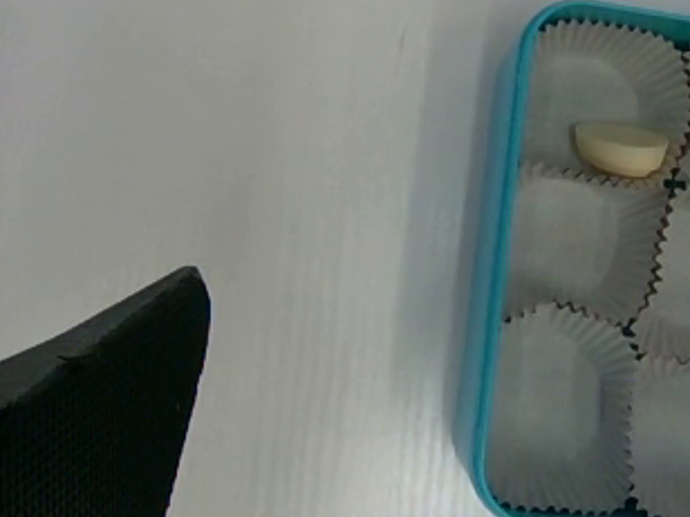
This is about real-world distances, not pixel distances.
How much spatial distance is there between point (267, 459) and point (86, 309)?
0.088m

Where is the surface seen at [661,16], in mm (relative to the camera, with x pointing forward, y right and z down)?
(300, 114, -87)

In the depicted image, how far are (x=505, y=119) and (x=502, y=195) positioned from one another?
44mm

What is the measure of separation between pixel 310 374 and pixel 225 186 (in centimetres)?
7.9

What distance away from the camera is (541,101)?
346 millimetres

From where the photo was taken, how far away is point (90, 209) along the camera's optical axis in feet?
1.152

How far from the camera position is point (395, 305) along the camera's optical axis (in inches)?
13.71

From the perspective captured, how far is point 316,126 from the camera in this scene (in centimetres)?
35.0

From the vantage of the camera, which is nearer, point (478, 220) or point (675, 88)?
point (675, 88)

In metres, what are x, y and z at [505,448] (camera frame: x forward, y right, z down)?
(0.342, 0.062, 0.074)

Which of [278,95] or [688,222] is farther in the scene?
[278,95]

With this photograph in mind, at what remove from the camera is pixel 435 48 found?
1.145 ft

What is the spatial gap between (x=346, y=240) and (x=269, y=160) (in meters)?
0.043

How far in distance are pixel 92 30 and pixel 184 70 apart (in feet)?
0.124

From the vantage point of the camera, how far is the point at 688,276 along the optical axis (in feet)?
1.105

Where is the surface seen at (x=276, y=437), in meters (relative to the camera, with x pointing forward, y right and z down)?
(0.349, -0.025, 0.068)

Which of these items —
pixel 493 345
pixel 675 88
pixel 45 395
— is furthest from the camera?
pixel 675 88

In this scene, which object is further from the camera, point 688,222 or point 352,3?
point 352,3

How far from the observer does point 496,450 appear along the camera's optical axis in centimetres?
34.2

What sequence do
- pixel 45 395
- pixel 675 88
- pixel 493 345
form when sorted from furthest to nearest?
pixel 675 88 → pixel 493 345 → pixel 45 395

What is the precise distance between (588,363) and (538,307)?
35 millimetres

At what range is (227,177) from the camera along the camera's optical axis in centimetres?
35.0

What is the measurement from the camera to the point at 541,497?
323 millimetres
